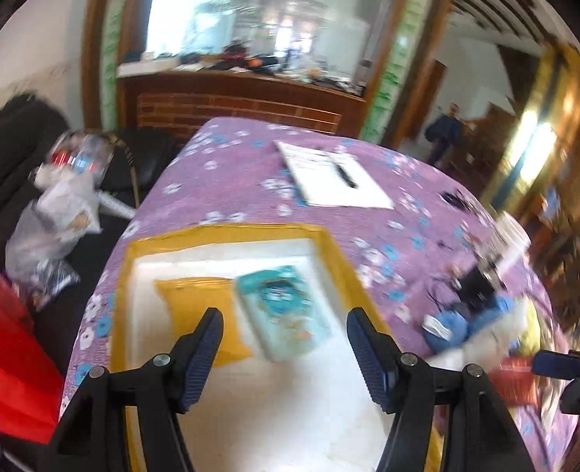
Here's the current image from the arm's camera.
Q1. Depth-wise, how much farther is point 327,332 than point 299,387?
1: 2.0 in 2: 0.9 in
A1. 2

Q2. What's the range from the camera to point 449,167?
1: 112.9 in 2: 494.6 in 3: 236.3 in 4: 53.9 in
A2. 1

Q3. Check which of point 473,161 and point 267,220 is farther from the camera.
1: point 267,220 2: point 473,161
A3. 2

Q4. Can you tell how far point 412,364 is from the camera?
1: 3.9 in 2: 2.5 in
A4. 2

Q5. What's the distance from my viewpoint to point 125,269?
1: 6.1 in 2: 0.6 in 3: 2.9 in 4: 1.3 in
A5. 1

